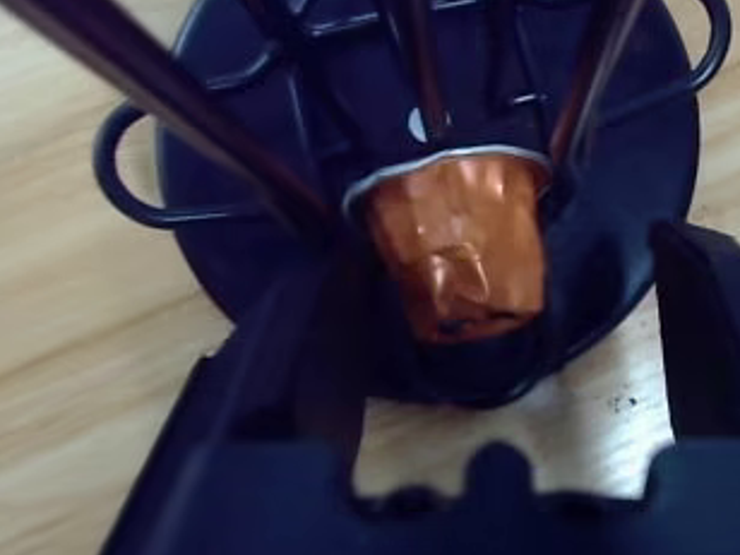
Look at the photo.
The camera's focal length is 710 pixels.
Euclidean distance point (142, 164) to the orange capsule at (455, 243): 0.08 m
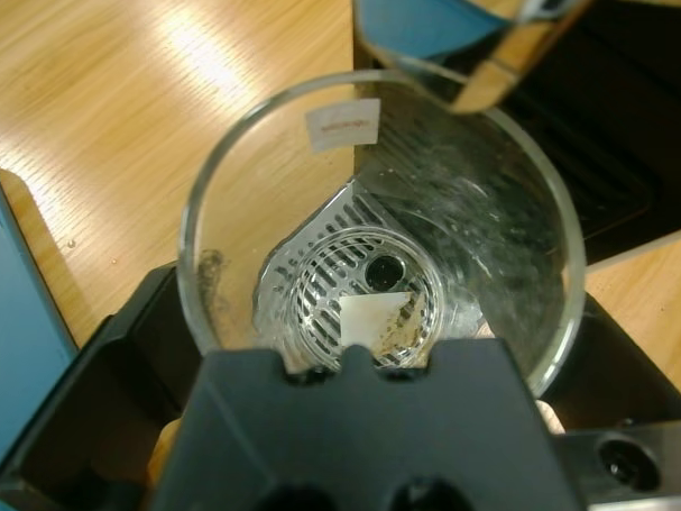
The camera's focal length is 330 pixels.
Euclidean distance point (310, 255) to point (171, 239): 0.08 m
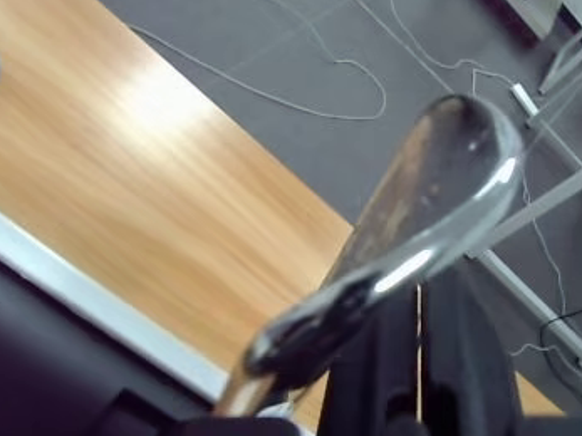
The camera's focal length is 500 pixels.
Euclidean distance point (512, 5) to point (99, 104): 3.43 m
